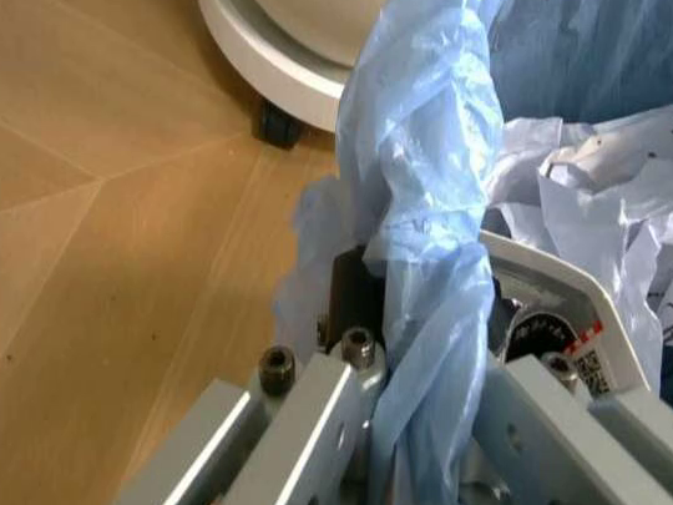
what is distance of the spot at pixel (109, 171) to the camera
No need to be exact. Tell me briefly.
Estimated at 454 millimetres.
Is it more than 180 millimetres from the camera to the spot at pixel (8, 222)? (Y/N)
Y.
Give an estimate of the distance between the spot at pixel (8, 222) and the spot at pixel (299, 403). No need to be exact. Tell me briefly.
roughly 473 millimetres
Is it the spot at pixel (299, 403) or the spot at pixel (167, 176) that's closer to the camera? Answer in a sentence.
The closer one is the spot at pixel (299, 403).
